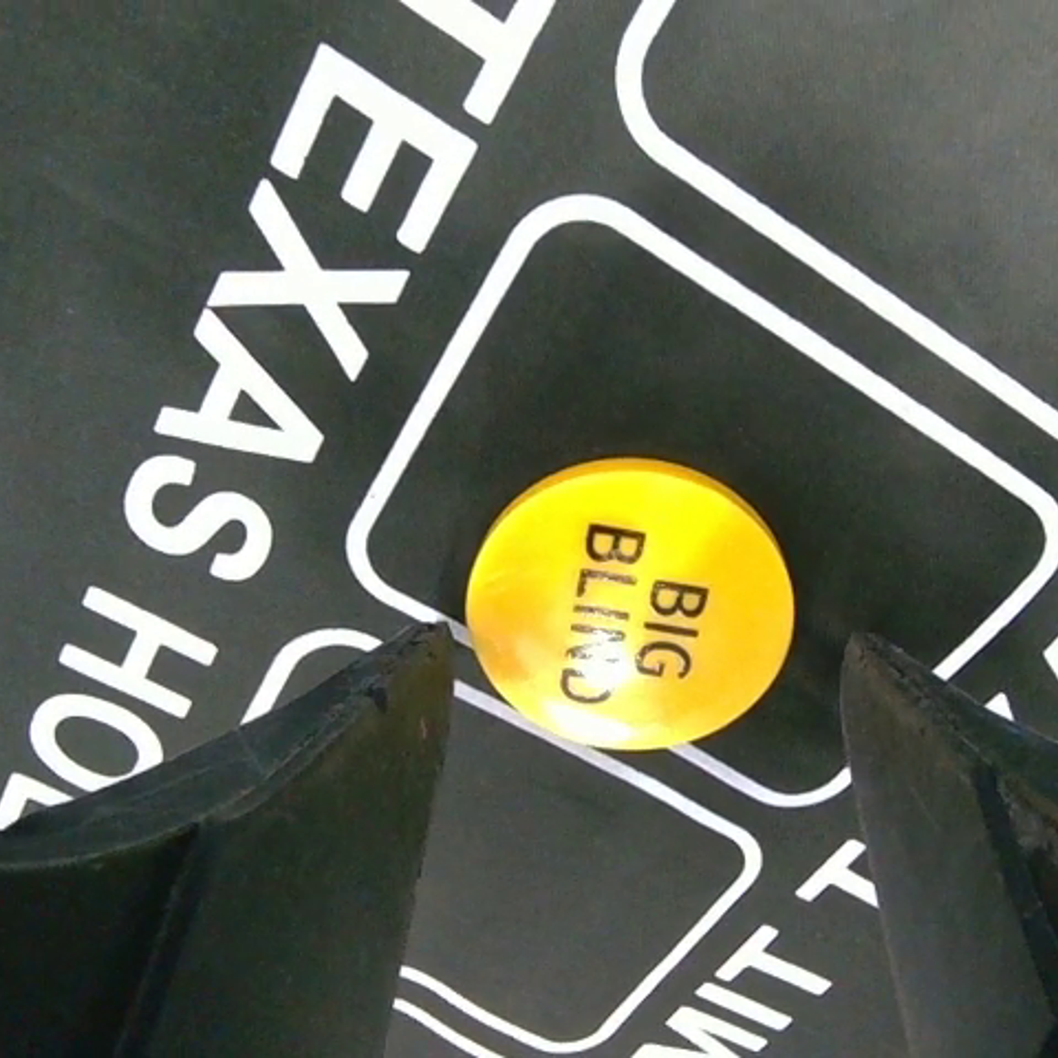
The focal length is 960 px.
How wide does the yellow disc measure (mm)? 50 mm
